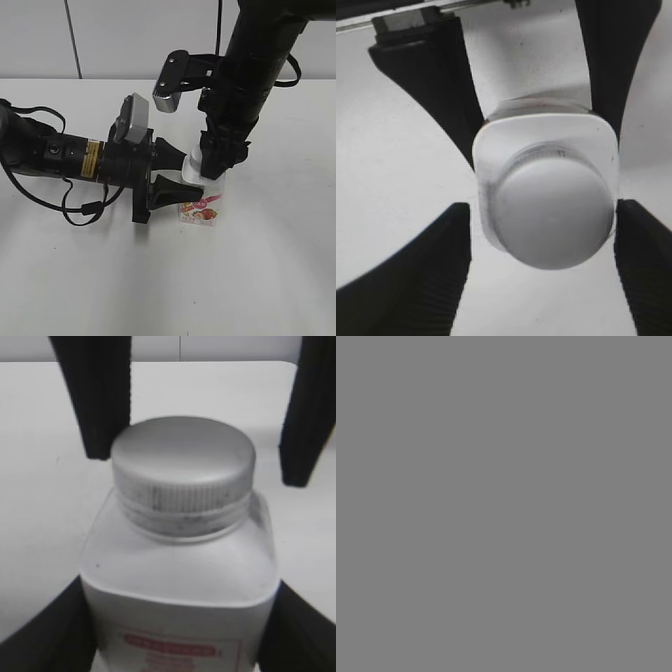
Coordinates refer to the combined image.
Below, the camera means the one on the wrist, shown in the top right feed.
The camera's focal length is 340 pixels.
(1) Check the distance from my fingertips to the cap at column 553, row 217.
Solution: 2.4 centimetres in a straight line.
